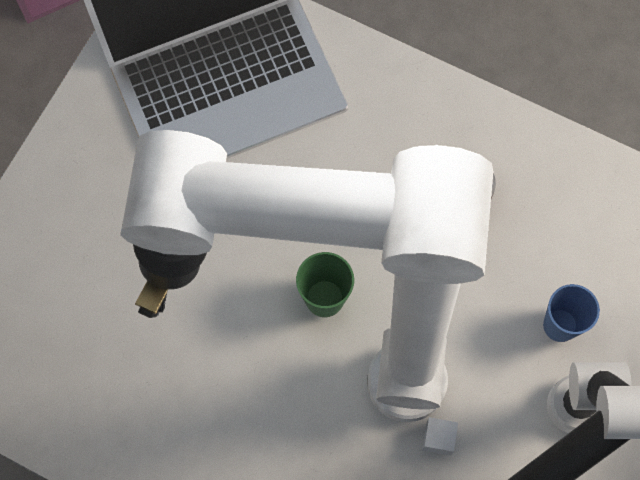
How far away does the laptop seen at x=217, y=68 sit from the point where this was shot?
1.79m.
Give me the range from the camera to the block seen at x=440, y=436.
1.60m.
Please report the distance between the lens and the surface at x=318, y=276.
1.68m.
I'd like the distance from the camera to the cup seen at x=570, y=313.
1.68m.
Can you measure the surface at x=322, y=0 to the cup seen at x=570, y=313?
1.43m.
How far is the surface at x=631, y=368 away from the surface at x=337, y=379?
0.41m.
i need the depth for the surface at x=297, y=217
1.00m.
Which is closest to the camera between the surface at x=631, y=368 and the surface at x=322, y=0?
The surface at x=631, y=368.
